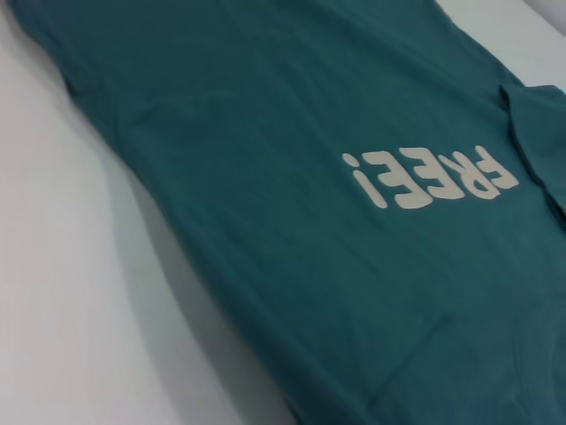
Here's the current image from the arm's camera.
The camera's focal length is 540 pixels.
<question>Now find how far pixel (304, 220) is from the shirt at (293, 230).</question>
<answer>1.3 centimetres</answer>
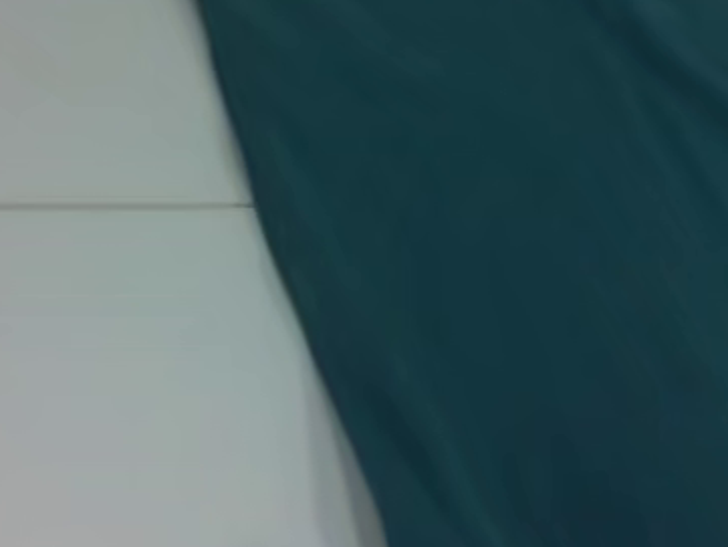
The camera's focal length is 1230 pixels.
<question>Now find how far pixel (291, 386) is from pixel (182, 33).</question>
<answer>15.8 centimetres</answer>
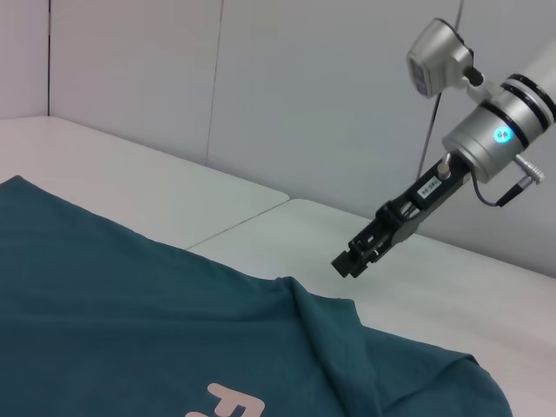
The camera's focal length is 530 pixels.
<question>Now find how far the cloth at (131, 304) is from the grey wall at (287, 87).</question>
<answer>50.5 centimetres</answer>
